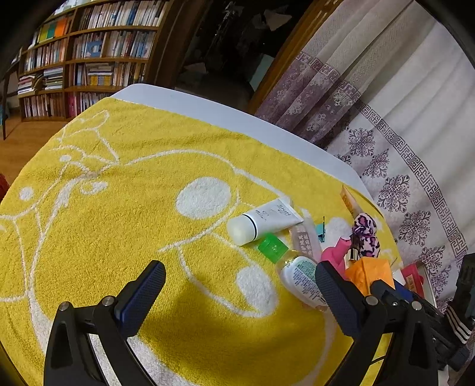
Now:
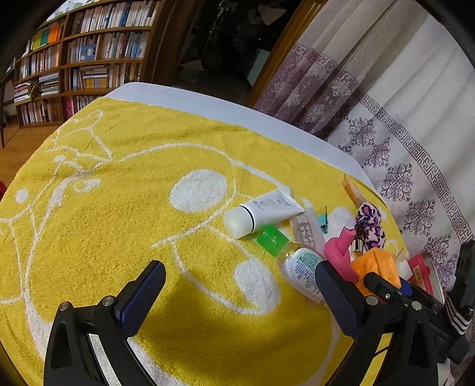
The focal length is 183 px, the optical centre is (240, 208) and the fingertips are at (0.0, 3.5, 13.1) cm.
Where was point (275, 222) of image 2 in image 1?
[275, 231]
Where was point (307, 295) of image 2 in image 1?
[304, 300]
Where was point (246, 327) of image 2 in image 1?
[247, 329]
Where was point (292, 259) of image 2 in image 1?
[290, 266]
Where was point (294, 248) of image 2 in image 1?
[293, 256]
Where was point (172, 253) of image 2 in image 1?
[179, 257]
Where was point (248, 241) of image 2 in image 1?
[250, 248]
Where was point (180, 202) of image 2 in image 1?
[186, 209]
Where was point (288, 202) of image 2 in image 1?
[288, 212]
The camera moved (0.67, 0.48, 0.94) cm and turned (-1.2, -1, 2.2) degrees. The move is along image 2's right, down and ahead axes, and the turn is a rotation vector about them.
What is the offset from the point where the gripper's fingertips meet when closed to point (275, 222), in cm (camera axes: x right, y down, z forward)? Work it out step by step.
Same point in image 1: (275, 231)
Lens distortion: small
With the camera's turn undone = (275, 231) rotated by (1.2, 1, -2.2) degrees = (279, 226)
Disparity in x = 279 - 275 = 4 px, too small to triangulate
Depth by eye ≈ 18.3 cm
Right of the camera = (x - centre x) · depth / focal length = (275 - 240) · 18.3 / 183 = 3.5 cm
Down from the camera = (y - centre y) · depth / focal length = (222 - 208) · 18.3 / 183 = 1.4 cm
From the fingertips = (right, down, depth) - fingertips = (3.5, 1.4, 18.3) - (0.0, 3.5, 13.1) = (3.5, -2.1, 5.2) cm
Between the fingers? no
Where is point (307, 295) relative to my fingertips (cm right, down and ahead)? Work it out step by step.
Same point in image 1: (304, 300)
Lens distortion: too large to triangulate
Depth by eye ≈ 14.9 cm
Right of the camera ≈ 6.3 cm
Down from the camera ≈ 8.1 cm
From the fingertips = (right, down, depth) - fingertips = (6.3, 8.1, 14.9) - (0.0, 3.5, 13.1) = (6.3, 4.6, 1.8) cm
Between the fingers? no
